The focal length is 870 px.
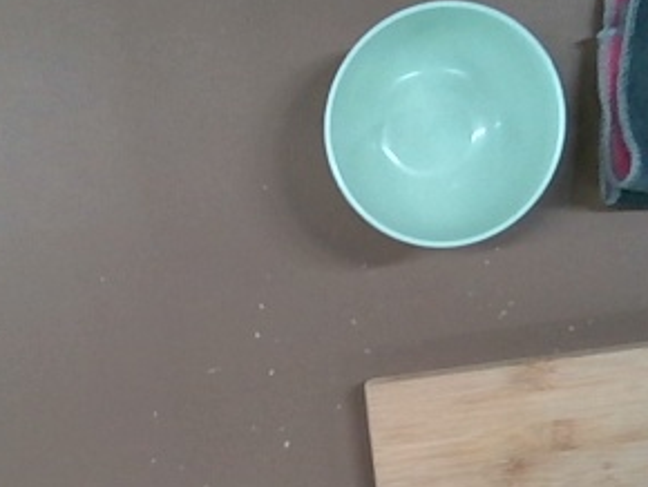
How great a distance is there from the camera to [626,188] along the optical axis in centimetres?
47.5

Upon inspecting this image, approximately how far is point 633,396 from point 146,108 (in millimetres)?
322

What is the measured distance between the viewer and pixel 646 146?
18.68 inches

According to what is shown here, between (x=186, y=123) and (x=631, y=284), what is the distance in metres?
0.270

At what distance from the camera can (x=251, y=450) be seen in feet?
1.669

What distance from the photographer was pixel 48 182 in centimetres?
49.5

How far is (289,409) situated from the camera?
50.8 cm

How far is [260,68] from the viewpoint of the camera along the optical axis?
1.628 ft

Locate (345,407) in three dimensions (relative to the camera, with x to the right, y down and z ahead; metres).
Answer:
(0.012, 0.098, 0.509)

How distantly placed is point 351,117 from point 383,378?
151 mm

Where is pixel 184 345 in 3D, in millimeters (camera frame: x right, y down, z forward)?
(-83, 60, 504)

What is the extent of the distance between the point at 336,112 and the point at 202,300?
13.4 cm

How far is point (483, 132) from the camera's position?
0.483 metres

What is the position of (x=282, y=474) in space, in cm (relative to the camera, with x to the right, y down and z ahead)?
(-2.5, 14.0, 51.0)

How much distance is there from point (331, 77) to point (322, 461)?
0.222m

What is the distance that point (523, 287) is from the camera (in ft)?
1.668

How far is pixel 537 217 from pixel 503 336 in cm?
7.0

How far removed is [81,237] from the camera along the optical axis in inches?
19.61
